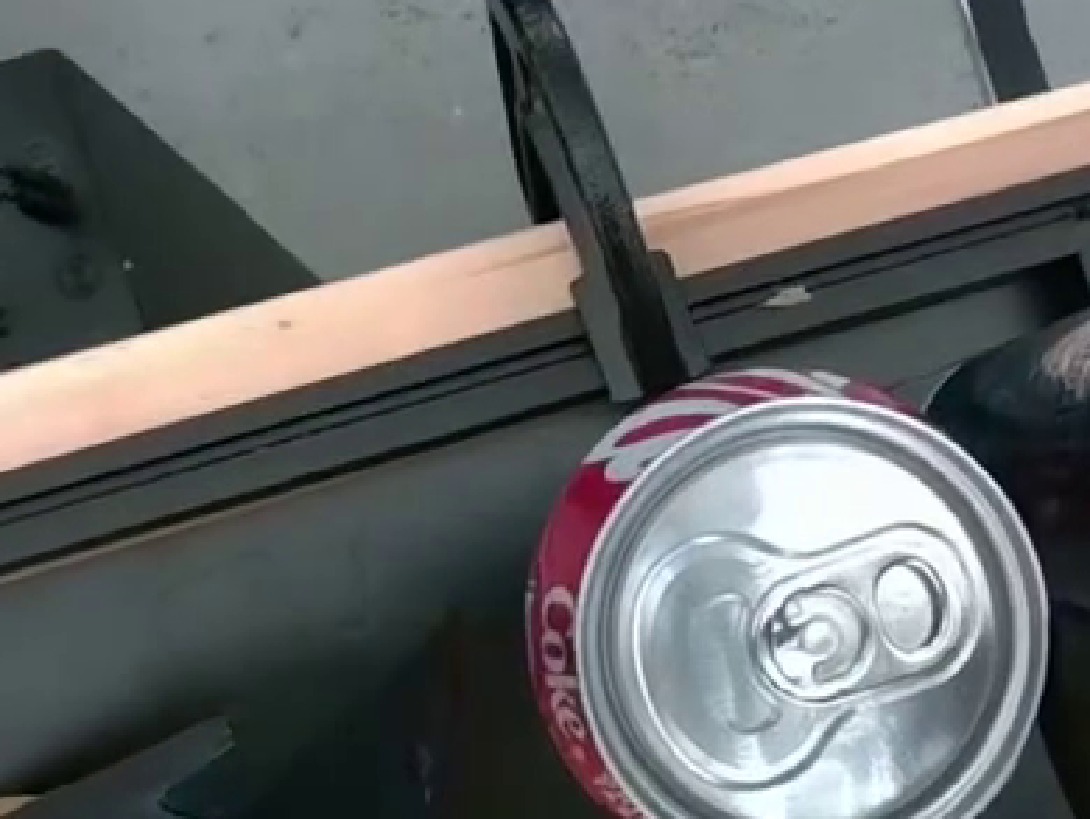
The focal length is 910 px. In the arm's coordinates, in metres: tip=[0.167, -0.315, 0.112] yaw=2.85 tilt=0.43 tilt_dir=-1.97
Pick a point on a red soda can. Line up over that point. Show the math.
Red soda can: pixel (817, 638)
Where the gripper would land: (748, 638)
Offset right in the picture ≈ 0.006 m
Offset up in the picture ≈ 0.002 m
Picture right, in the arm's axes = (cos(yaw), sin(yaw)) = (cos(2.85), sin(2.85)) = (-0.958, 0.287)
Picture up, in the arm's axes = (-sin(yaw), cos(yaw)) = (-0.287, -0.958)
Move = offset right × picture right + offset up × picture up = 0.006 × (-0.958, 0.287) + 0.002 × (-0.287, -0.958) = (-0.006, 0.000) m
Target = tip + move = (0.167, -0.315) + (-0.006, 0.000) = (0.161, -0.315) m
Length of the move = √((-0.006)² + 0.000²) = 0.006 m
Lined up already (within 0.02 m)? 0.006 < 0.02, so yes
